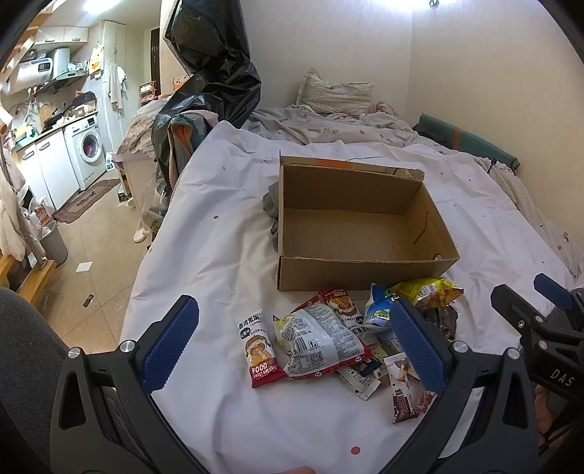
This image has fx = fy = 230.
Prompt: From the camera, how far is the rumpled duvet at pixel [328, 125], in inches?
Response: 39.8 in.

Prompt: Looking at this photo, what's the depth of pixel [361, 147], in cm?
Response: The depth is 90.1 cm.

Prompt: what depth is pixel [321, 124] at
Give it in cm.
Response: About 105.6 cm from the camera.

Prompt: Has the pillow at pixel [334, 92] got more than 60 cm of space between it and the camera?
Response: yep

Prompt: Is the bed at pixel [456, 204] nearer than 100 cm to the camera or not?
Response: yep

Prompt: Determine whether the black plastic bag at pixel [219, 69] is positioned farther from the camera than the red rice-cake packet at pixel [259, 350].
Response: yep

